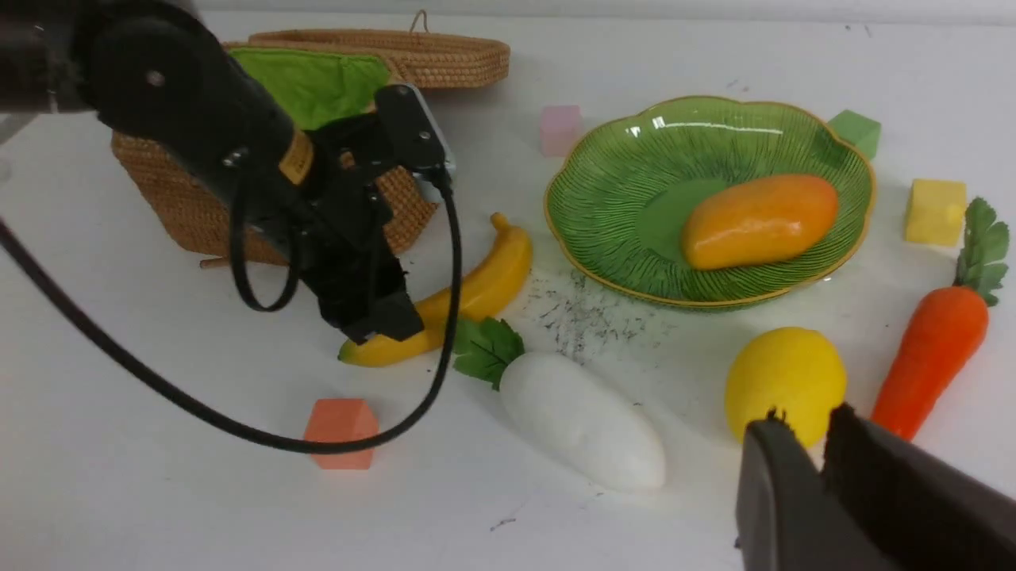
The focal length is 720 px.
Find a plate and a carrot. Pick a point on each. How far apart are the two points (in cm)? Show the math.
Plate: at (657, 159), depth ≈ 63.7 cm
Carrot: at (947, 330), depth ≈ 44.2 cm
Difference in the image plane ≈ 20.0 cm
Depth difference = 63.7 − 44.2 = 19.5 cm
Distance = √(difference in the image plane² + depth difference²) = √(20.0² + 19.5²) = 27.9 cm
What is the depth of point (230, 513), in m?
0.50
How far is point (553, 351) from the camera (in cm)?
53.6
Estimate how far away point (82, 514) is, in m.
0.52
